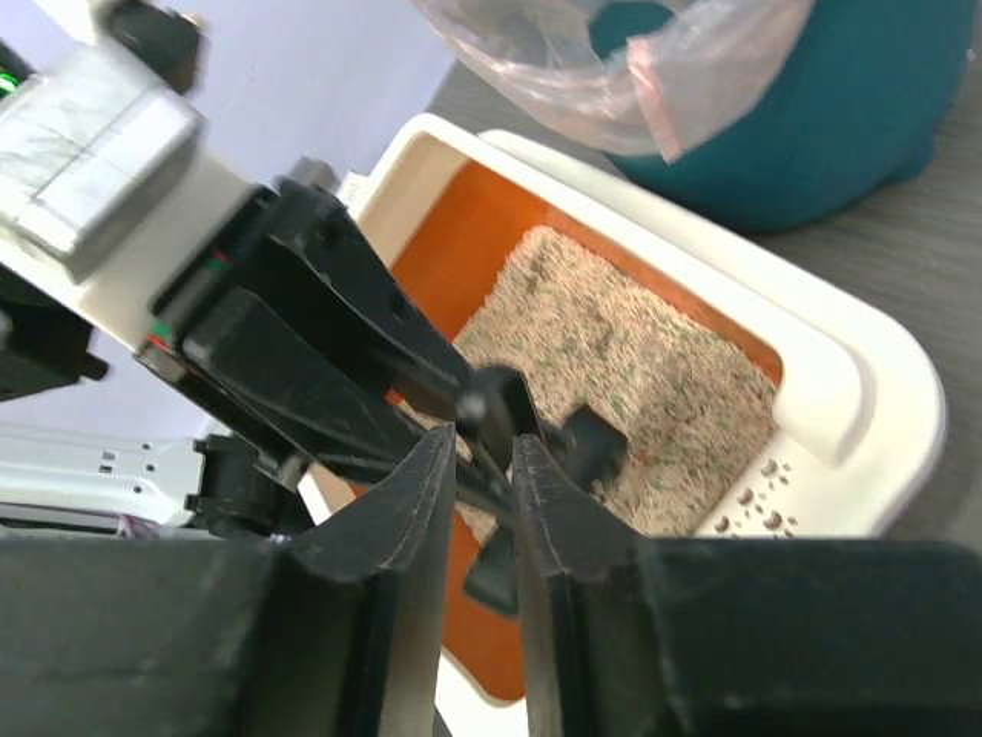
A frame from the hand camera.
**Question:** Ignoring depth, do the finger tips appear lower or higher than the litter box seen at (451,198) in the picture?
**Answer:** Lower.

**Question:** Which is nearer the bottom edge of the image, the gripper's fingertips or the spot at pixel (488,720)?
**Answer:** The spot at pixel (488,720).

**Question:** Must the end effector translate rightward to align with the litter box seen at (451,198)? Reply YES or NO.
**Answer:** NO.

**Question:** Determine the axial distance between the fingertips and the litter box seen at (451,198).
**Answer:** ~31.7 centimetres.

